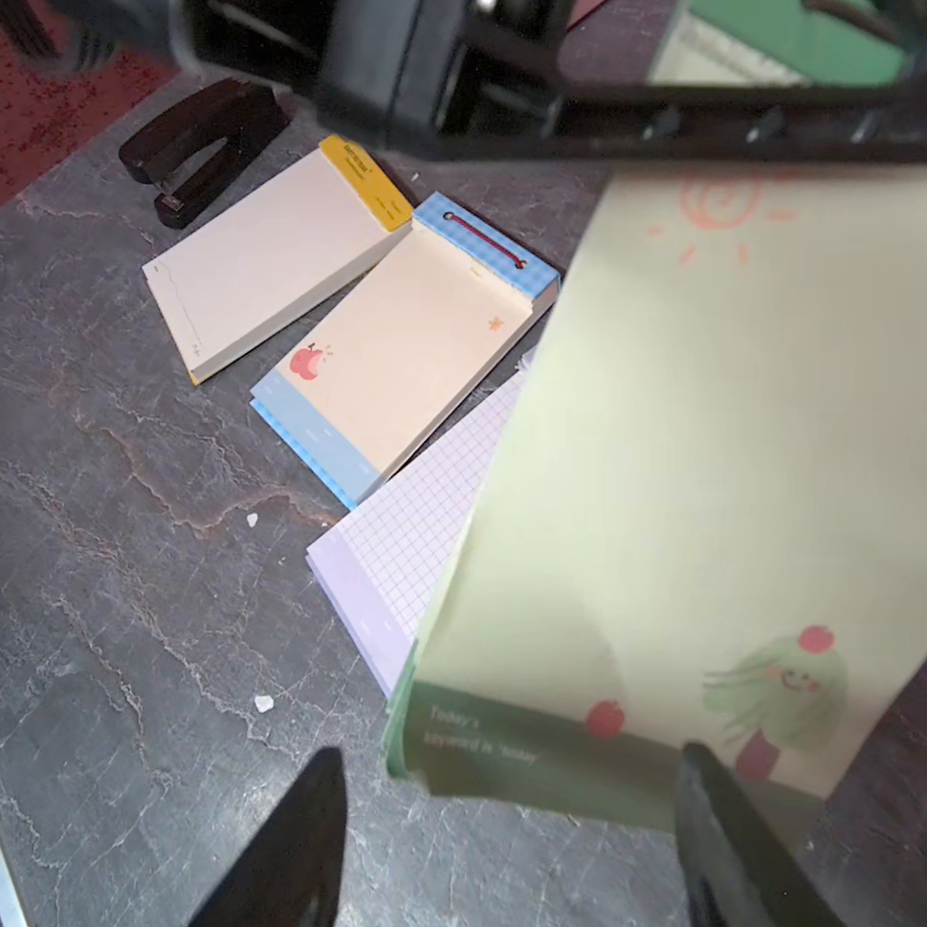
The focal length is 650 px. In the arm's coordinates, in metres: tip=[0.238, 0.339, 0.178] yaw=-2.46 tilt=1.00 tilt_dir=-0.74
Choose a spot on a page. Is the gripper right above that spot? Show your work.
Page: pixel (785, 455)
Going straight down, the gripper lands at: (539, 796)
Gap right in the picture ≈ 0.048 m
Gap up in the picture ≈ 0.047 m
Picture right, in the arm's axes = (cos(yaw), sin(yaw)) = (cos(-2.46), sin(-2.46)) = (-0.777, -0.630)
Picture up, in the arm's axes = (-sin(yaw), cos(yaw)) = (0.630, -0.777)
Move = gap right × picture right + gap up × picture up = 0.048 × (-0.777, -0.630) + 0.047 × (0.630, -0.777) = (-0.008, -0.067) m
Goal = tip + move = (0.238, 0.339) + (-0.008, -0.067) = (0.230, 0.272) m
Distance to move = √((-0.008)² + (-0.067)²) = 0.067 m
Lined up (within 0.02 m)? 0.067 ≥ 0.02, so no
